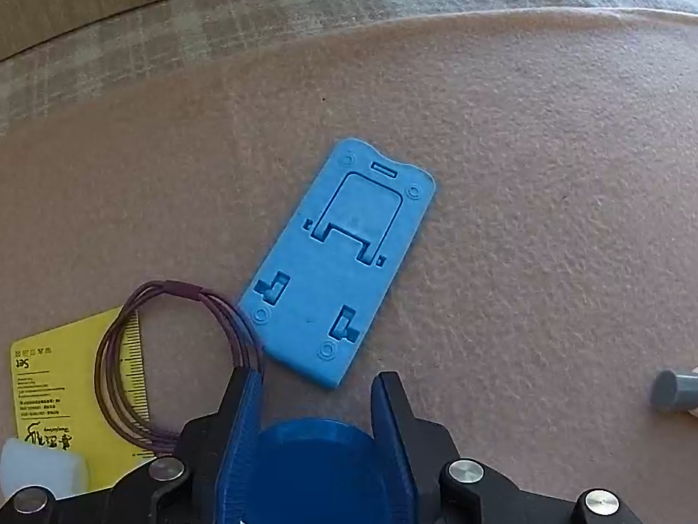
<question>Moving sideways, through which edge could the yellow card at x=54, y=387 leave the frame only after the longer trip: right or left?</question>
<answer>right</answer>
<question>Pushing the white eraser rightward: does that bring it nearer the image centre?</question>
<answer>yes</answer>
